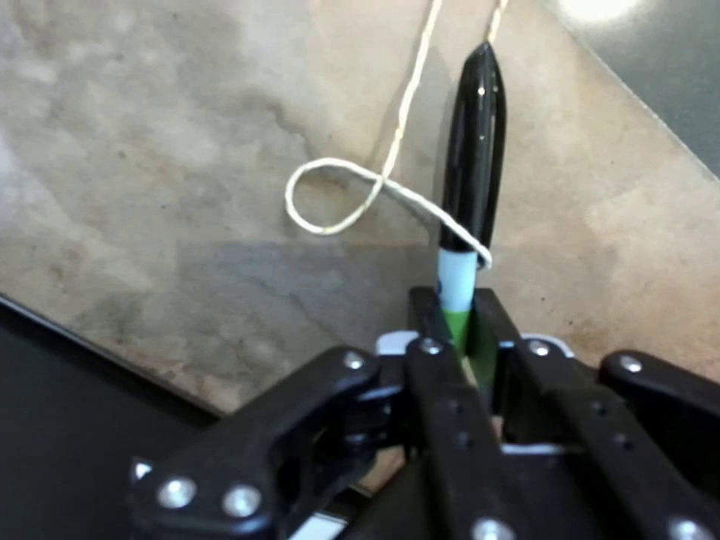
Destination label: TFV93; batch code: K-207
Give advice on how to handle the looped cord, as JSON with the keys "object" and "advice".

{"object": "looped cord", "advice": "Move it slowly and keep the loop from tightening into a knot or snagging."}

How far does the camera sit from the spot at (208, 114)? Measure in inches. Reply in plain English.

Roughly 6.3 inches from the viewpoint.

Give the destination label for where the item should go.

The label is TFV93.

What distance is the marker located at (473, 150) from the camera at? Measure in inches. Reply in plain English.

I'd estimate 5.8 inches.

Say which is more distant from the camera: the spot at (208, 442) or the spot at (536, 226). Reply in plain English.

Probably the spot at (536, 226).

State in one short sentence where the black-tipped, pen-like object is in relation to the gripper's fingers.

It is held between the gripper's fingers.

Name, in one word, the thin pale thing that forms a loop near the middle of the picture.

String

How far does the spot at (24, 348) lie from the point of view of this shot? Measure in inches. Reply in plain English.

I'd estimate 6.5 inches.

